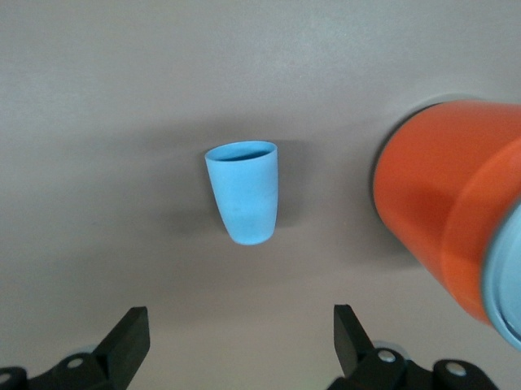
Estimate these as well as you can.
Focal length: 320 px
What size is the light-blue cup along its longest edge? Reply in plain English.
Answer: Judging from the image, the light-blue cup is about 4.7 in long.
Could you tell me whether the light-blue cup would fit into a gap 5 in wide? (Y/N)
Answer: Y
